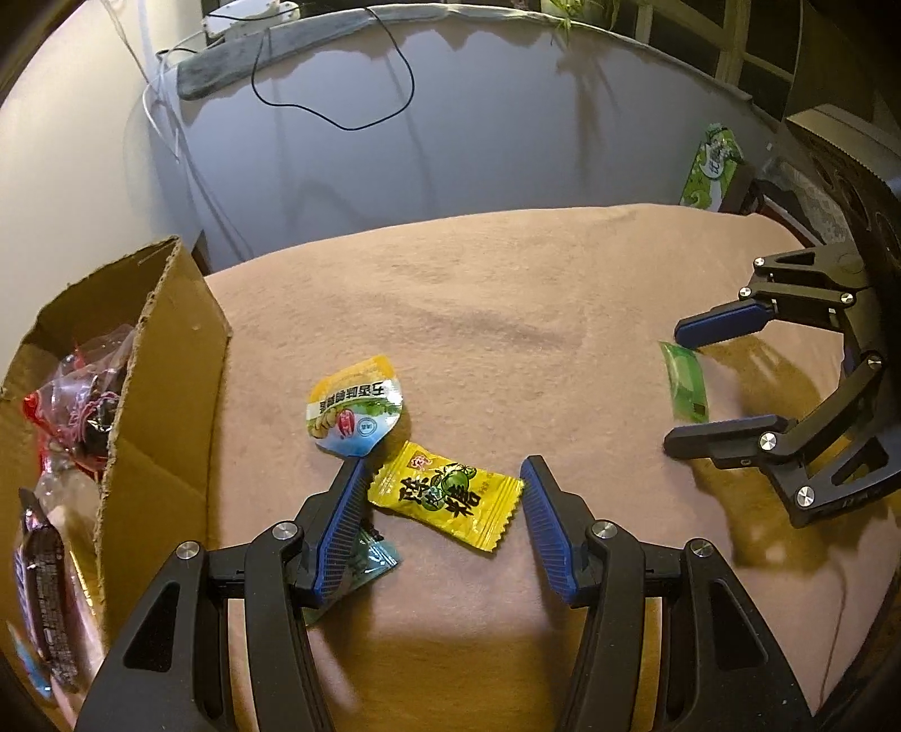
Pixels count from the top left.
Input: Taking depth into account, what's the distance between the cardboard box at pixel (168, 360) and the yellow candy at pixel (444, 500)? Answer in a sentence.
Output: The 3D distance between the cardboard box and the yellow candy comes to 11.4 centimeters.
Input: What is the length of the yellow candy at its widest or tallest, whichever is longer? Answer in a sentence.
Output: The physical length of the yellow candy comes to roughly 4.8 centimeters.
